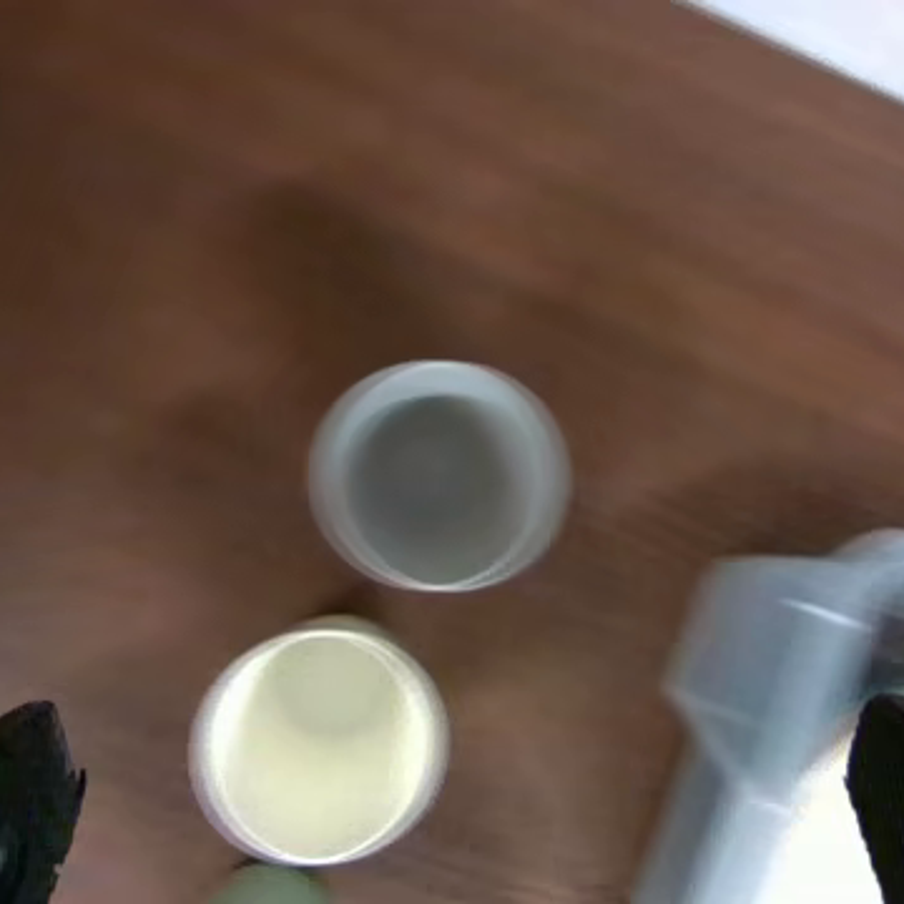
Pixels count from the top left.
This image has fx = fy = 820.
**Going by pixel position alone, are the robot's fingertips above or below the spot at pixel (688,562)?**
below

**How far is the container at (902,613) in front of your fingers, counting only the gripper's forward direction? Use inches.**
9.1 inches

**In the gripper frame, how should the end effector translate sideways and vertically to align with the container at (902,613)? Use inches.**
7.8 inches to the right; 6.2 inches down

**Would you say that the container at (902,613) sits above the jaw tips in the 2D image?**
yes

